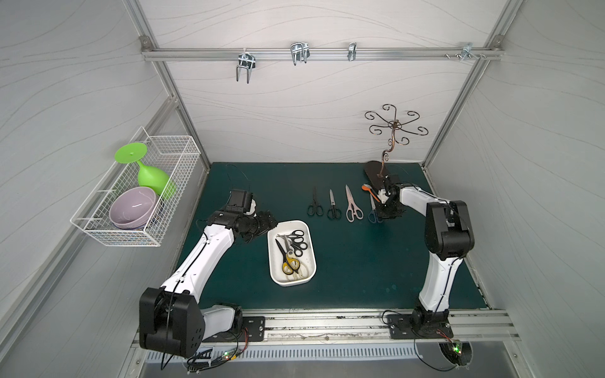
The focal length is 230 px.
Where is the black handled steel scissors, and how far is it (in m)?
(334, 212), 1.033 m
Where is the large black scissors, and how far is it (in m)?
(316, 208), 1.061 m
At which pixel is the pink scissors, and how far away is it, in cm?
(354, 211), 104.5 cm
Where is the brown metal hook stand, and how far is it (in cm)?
(378, 173), 116.2 cm
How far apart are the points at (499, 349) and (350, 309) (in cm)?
46.7
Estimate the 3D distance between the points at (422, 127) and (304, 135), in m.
0.522
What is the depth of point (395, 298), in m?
0.842
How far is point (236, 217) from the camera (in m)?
0.590
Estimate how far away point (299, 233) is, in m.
0.973
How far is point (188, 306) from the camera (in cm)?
39.6
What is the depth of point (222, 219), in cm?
58.1
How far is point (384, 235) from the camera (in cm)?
99.8
